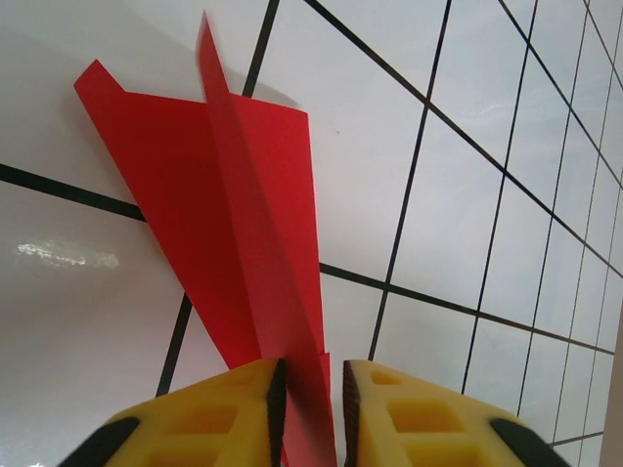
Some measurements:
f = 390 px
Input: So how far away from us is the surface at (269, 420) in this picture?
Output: approx. 2.6 inches
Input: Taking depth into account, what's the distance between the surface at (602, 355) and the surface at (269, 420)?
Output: approx. 21.7 inches
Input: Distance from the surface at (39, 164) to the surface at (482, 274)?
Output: approx. 9.7 inches
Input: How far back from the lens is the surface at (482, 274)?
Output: approx. 10.1 inches
